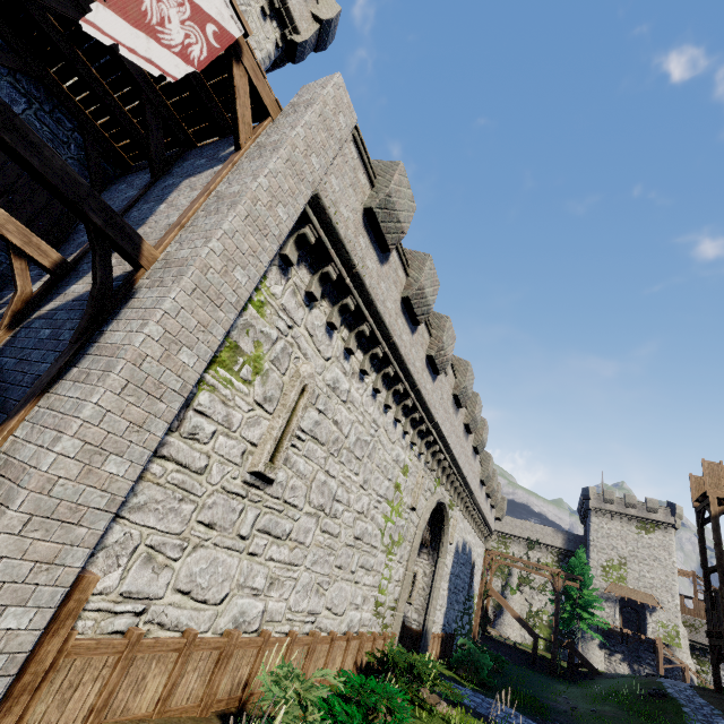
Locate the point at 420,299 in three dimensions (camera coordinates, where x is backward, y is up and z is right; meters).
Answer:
(-11.03, 1.91, 1.78)

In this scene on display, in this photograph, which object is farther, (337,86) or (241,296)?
(337,86)

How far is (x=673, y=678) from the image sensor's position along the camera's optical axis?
42.1m

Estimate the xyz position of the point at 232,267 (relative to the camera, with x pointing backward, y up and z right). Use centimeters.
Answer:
(-536, 140, -192)

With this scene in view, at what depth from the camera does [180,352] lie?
4.71 metres

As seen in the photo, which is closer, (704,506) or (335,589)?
(335,589)

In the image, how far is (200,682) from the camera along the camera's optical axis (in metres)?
5.70

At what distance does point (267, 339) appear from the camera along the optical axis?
677 cm

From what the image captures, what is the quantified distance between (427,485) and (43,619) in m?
13.6

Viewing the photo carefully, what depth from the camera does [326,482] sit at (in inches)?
346

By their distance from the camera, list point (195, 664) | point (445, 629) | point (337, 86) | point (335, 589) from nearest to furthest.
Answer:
point (195, 664)
point (337, 86)
point (335, 589)
point (445, 629)

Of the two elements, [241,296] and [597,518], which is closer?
[241,296]

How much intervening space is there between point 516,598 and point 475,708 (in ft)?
168

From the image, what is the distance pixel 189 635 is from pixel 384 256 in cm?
868

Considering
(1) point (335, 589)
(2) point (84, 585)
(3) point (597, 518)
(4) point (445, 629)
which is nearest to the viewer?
(2) point (84, 585)

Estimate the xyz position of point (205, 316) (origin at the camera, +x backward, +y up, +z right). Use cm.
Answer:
(-500, 63, -217)

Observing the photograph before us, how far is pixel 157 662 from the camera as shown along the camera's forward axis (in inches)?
199

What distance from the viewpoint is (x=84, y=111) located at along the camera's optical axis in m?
8.97

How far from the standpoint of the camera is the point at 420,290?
10.9m

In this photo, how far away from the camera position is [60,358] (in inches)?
182

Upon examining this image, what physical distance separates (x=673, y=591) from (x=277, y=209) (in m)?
65.8

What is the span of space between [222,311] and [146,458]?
217 centimetres

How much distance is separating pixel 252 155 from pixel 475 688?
20.6 m
